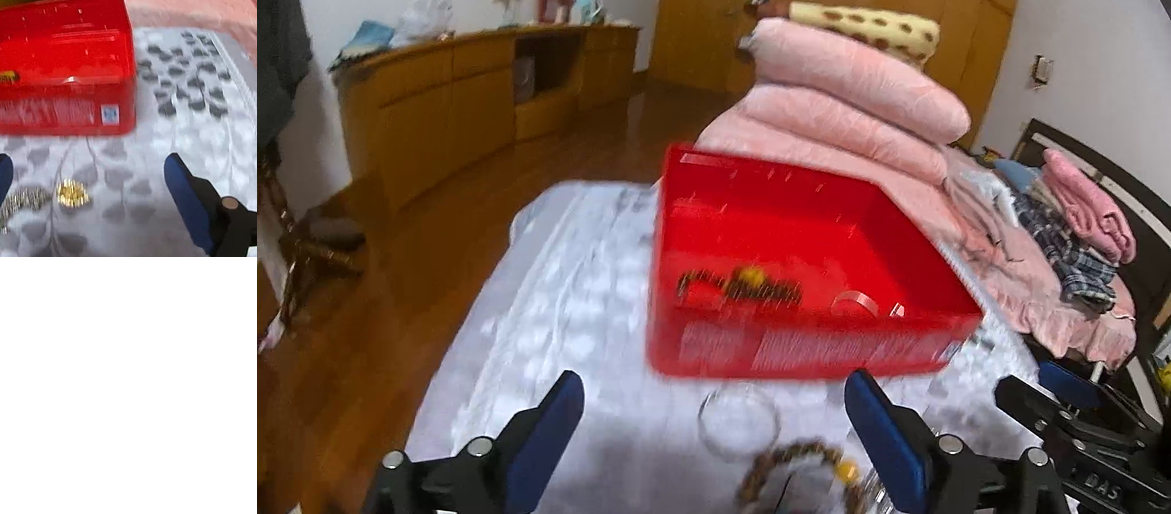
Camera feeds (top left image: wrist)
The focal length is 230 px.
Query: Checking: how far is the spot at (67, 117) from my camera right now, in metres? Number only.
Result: 0.195
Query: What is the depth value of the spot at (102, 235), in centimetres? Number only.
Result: 15.7
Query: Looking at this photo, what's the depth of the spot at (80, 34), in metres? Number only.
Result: 0.356
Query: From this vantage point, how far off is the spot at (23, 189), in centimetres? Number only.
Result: 17.7
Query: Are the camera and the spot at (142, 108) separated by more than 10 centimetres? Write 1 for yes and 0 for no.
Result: 1
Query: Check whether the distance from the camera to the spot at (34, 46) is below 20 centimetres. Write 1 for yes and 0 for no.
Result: 0
